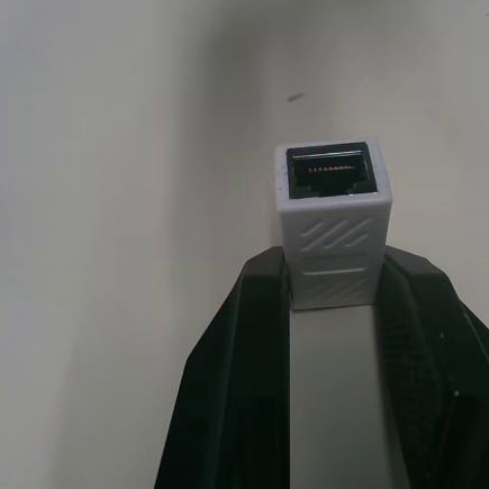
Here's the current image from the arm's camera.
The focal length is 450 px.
how wide the white coupler is? Round it. Use a full sentence.
Answer: Measured across, the white coupler comes to 2 cm.
